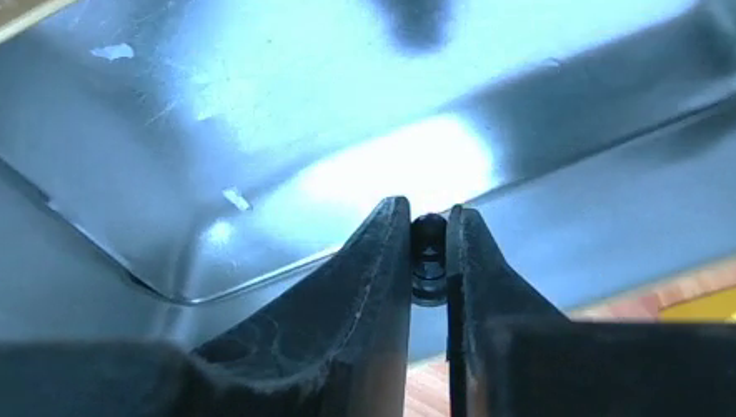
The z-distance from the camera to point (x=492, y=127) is 18.4 cm.
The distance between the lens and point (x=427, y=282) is 14.4 cm.
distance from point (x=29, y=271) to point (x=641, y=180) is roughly 16.0 cm
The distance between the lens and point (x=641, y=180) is 17.4 cm.
